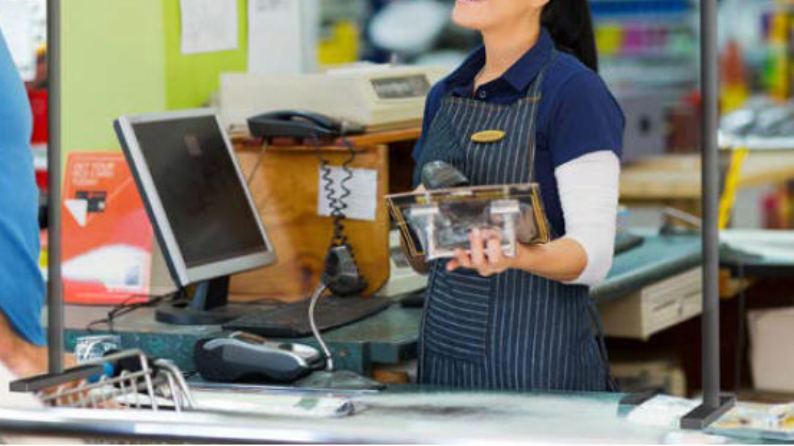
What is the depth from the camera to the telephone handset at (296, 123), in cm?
345.7
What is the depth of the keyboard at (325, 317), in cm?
317.8
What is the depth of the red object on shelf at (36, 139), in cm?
385.0
